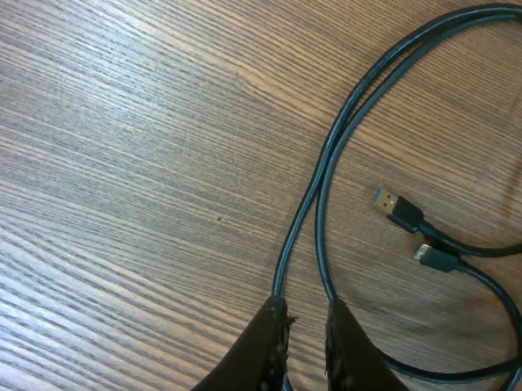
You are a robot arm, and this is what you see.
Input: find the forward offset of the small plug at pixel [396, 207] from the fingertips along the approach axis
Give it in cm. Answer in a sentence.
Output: I'd say 13 centimeters.
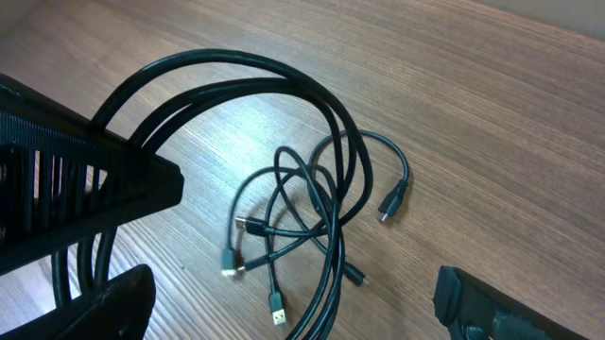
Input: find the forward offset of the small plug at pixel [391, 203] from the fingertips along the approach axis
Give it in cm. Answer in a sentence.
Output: I'd say 21 centimeters.
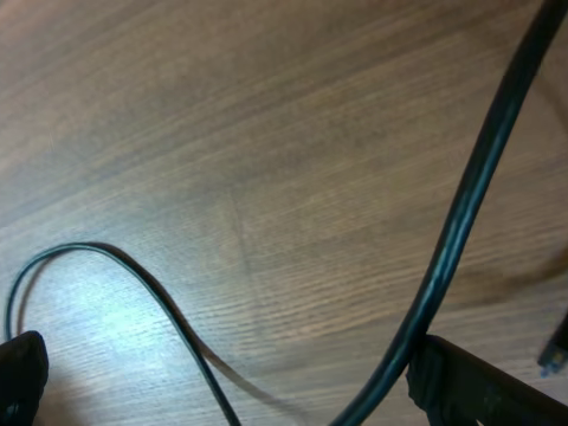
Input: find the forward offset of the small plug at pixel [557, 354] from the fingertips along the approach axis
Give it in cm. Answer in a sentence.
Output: I'd say 6 centimeters.
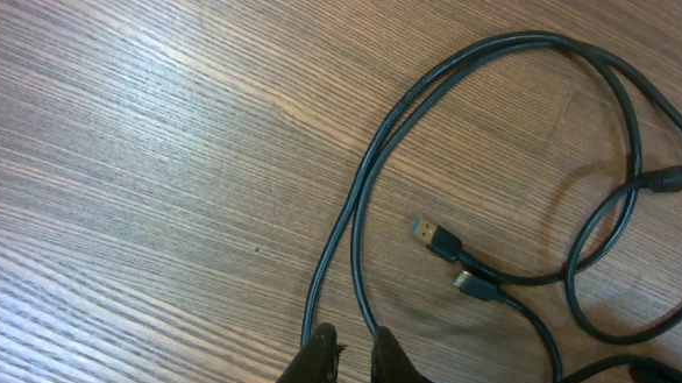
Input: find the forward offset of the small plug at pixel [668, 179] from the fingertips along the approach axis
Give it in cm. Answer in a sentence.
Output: I'd say 15 centimeters.
